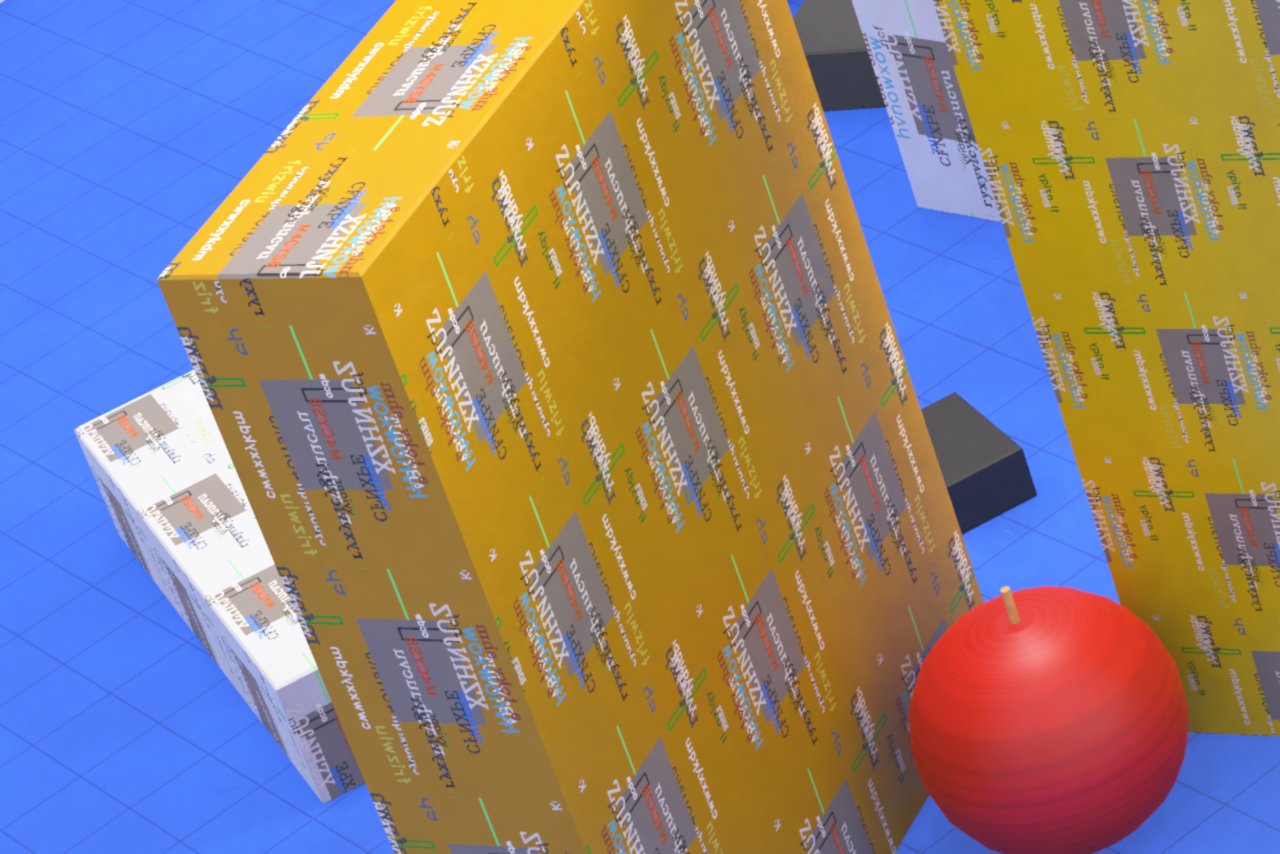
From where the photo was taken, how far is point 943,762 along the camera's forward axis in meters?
1.27

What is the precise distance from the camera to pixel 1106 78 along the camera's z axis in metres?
1.21

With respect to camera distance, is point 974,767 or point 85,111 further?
point 85,111

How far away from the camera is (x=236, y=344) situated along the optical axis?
113.3 centimetres

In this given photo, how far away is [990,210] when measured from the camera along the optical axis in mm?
1581

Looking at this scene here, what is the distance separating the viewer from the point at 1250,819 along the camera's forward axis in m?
1.29

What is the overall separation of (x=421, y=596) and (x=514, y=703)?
0.112ft

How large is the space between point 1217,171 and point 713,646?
170 millimetres

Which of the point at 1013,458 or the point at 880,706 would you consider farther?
the point at 1013,458

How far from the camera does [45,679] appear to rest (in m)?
1.53

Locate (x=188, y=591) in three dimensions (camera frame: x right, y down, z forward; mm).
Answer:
(-134, 49, 1484)

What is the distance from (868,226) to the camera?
160.6 cm

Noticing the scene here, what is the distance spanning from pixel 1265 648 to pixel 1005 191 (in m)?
0.15

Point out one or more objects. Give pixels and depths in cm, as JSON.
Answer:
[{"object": "block", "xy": [976, 462], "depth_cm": 143.6}]

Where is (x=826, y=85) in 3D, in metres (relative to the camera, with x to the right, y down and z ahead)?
(0.062, -0.114, 1.672)

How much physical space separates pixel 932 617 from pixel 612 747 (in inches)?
6.63

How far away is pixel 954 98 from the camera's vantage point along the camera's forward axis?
5.121 feet

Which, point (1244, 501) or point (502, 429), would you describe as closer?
point (502, 429)
